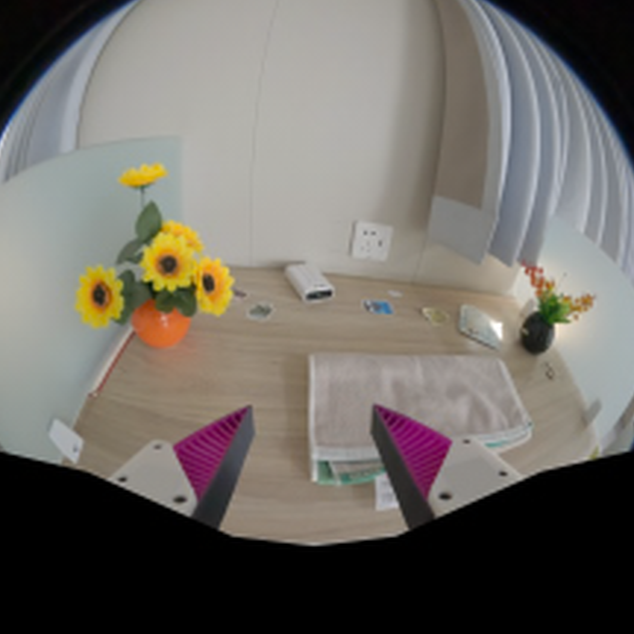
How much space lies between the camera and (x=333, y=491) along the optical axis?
0.754ft

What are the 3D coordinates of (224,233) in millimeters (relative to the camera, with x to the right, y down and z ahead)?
(-212, -192, 542)

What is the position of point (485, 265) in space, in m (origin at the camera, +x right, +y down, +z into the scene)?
(0.487, -0.146, 0.613)

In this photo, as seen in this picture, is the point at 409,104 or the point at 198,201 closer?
the point at 409,104

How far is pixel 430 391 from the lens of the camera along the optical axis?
0.330 meters

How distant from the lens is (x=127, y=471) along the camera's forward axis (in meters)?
0.062

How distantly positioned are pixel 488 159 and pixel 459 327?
0.354m

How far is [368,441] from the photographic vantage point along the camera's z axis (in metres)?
0.266

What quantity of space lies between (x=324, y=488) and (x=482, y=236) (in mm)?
460

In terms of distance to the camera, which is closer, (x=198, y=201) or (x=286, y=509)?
(x=286, y=509)

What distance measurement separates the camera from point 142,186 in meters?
0.212

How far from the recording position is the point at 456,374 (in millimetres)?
360

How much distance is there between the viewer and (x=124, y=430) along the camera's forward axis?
0.232m

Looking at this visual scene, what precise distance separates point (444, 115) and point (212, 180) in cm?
51.6

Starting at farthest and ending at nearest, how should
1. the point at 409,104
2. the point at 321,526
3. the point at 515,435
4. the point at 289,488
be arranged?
the point at 409,104 > the point at 515,435 > the point at 289,488 > the point at 321,526

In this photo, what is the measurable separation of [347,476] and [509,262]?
0.543m

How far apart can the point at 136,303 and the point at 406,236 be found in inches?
21.95

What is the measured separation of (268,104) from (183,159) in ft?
0.712

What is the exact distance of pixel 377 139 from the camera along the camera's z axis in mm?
423

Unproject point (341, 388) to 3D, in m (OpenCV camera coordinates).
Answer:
(0.033, 0.094, 0.326)

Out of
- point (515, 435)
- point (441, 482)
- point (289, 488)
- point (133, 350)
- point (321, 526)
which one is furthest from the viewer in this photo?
point (133, 350)

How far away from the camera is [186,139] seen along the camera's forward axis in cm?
39.1

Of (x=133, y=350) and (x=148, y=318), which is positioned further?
(x=133, y=350)
